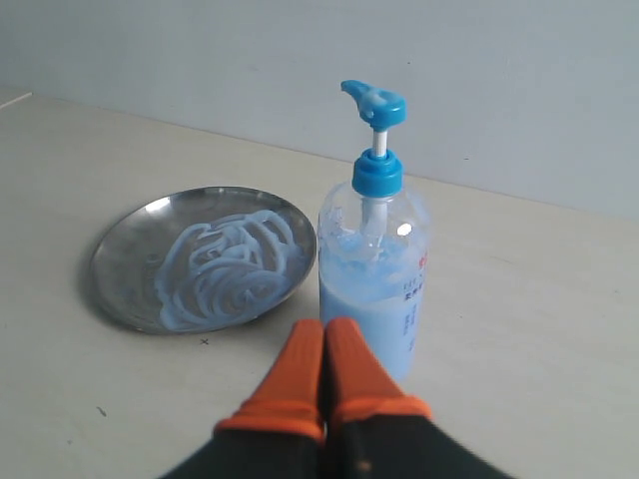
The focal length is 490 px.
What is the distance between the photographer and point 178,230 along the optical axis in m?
0.630

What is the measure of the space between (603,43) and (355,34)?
0.917ft

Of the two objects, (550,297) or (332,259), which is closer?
(332,259)

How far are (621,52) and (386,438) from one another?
1.915ft

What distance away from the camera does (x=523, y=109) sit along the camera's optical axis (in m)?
0.597

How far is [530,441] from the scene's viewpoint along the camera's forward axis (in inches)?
15.80

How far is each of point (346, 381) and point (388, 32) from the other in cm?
59.3

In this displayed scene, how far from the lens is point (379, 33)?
618mm

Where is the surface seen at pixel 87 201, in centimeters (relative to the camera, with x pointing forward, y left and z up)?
(69.4, 32.2, 2.7)

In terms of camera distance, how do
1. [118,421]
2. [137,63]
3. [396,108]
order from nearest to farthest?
1. [396,108]
2. [118,421]
3. [137,63]

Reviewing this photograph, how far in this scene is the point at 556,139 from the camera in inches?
23.66

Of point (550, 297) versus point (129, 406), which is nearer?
point (129, 406)

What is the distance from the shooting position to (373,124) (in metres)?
0.314

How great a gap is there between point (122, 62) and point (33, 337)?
0.511 m

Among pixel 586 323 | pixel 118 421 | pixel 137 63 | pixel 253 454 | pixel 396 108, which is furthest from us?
pixel 137 63

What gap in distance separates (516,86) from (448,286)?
0.829 feet

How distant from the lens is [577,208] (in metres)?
0.641

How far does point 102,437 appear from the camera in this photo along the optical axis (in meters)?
0.417

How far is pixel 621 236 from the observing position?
59.9cm

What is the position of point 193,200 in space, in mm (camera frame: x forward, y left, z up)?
(666, 168, 28)

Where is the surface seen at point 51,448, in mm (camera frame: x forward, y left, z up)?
(411, 220, -189)

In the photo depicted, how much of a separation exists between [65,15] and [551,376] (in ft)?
2.893

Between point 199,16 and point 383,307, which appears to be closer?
point 383,307
